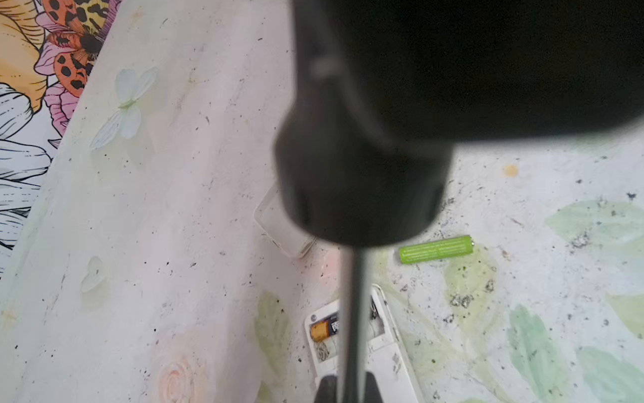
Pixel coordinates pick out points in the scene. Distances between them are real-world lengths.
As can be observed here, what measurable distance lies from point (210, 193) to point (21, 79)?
32.8 centimetres

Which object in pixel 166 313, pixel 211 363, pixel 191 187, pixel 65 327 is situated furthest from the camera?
pixel 65 327

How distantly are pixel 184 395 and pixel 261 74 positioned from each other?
10.16 inches

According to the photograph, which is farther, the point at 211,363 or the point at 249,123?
the point at 249,123

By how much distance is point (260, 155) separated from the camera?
0.293 m

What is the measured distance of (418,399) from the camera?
170 mm

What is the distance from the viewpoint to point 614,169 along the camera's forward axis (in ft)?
0.555

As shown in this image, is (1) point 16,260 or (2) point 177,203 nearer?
(2) point 177,203

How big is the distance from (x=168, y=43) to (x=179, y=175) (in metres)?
0.179

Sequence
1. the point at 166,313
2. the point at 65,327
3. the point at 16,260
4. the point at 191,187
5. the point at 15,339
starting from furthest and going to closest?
the point at 16,260
the point at 15,339
the point at 65,327
the point at 191,187
the point at 166,313

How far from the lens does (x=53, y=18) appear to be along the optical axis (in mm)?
466

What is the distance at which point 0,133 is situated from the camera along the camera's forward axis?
0.431 m

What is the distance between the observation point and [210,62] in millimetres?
368

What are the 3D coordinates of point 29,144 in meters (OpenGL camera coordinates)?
(-0.365, 0.067, -0.455)

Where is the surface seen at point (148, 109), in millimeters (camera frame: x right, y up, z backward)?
(-192, 96, -394)

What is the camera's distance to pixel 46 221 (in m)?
0.421

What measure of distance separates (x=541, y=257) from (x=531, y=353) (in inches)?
1.84

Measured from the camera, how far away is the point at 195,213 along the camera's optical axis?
310 mm

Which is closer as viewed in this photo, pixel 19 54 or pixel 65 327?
pixel 65 327

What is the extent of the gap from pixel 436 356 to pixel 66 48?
22.42 inches

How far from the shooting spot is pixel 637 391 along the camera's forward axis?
5.55 inches

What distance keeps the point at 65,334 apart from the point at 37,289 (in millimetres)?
82

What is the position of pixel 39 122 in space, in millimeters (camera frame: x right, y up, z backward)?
(-359, 94, -462)
